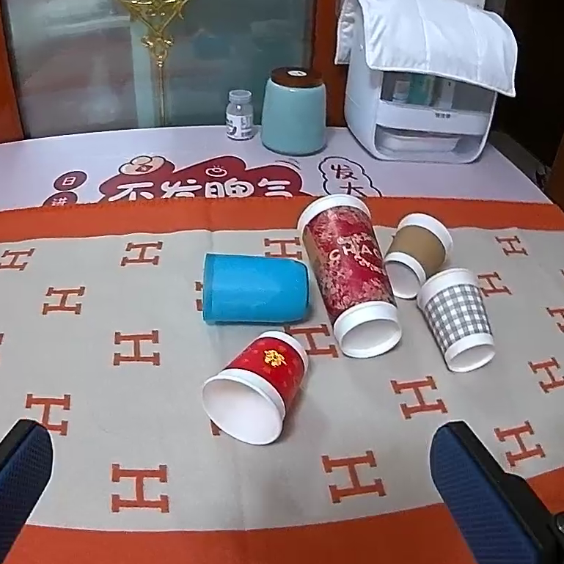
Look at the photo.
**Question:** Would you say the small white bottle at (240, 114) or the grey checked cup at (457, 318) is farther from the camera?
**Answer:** the small white bottle

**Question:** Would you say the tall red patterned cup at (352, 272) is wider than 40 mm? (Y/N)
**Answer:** Y

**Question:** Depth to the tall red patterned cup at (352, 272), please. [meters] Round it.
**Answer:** 0.43 m

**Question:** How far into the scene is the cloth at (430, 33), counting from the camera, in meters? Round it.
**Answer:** 0.58 m

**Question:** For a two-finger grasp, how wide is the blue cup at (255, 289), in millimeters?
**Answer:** 68 mm

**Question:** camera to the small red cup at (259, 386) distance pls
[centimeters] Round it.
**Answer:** 33 cm

